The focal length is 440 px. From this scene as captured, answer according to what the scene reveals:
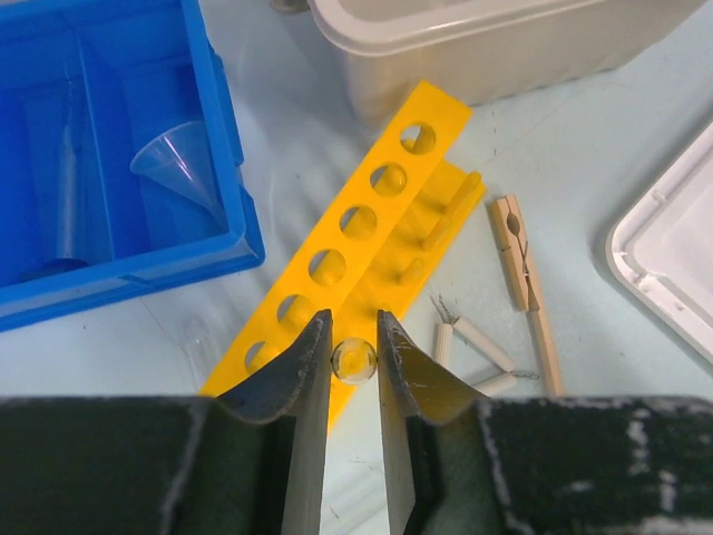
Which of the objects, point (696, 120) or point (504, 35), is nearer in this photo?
point (504, 35)

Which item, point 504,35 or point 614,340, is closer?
point 504,35

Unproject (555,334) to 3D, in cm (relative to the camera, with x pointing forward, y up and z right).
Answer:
(33.2, -4.9, 14.9)

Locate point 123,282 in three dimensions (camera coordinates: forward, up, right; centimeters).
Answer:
(28.7, -0.8, -15.8)

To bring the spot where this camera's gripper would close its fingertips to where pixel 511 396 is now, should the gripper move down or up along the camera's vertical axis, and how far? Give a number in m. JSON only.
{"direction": "down", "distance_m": 0.075}

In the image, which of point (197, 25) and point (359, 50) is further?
point (197, 25)

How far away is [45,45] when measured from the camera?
1.019 ft

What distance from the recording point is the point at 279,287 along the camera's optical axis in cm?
24.8

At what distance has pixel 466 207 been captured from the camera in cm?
33.6

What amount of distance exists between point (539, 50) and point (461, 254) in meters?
0.150

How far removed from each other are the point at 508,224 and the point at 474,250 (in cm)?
3.5

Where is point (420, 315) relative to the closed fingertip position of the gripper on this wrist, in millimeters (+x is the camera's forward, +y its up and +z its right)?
(185, -17, 48)

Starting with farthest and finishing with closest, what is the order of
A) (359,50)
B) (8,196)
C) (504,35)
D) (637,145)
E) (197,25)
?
1. (637,145)
2. (8,196)
3. (197,25)
4. (504,35)
5. (359,50)

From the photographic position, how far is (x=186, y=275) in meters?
0.320

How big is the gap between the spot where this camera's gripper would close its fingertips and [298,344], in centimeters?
2.7

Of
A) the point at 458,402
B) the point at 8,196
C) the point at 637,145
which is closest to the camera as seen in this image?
the point at 458,402

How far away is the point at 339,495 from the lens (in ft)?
1.020

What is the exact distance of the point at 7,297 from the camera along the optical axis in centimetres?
25.2

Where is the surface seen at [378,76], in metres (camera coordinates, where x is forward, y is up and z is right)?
(0.258, 0.116, 0.011)

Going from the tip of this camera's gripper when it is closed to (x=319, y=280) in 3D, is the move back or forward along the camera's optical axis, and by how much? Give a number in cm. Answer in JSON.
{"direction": "forward", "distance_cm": 10.0}

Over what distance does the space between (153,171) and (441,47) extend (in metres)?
0.216

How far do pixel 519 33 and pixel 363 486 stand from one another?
1.027ft

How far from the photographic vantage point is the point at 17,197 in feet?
1.063

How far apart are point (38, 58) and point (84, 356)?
0.225 meters

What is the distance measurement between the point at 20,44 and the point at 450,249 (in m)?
0.344

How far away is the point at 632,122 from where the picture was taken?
364 millimetres

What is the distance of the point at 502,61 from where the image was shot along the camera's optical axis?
0.935 ft
